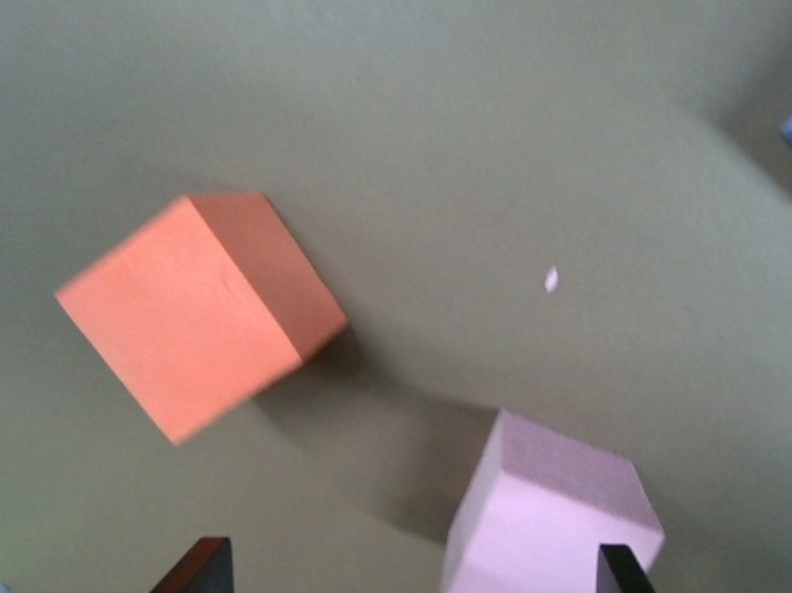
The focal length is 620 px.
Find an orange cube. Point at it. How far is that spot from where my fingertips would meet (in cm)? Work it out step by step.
Where the fingertips would meet: at (415, 573), depth ≈ 16.4 cm
Orange cube: at (194, 333), depth ≈ 19.6 cm
Ahead = object depth - fingertip depth = 19.6 - 16.4 = 3.2 cm
Right of the fingertips ≈ -7.2 cm
Down from the fingertips ≈ -6.4 cm
Straight-line distance = √(ahead² + right² + down²) = √(3.2² + (-7.2)² + (-6.4)²) = 10.2 cm
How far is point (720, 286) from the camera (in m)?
0.238
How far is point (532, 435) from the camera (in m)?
0.245
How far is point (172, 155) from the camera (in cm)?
24.3
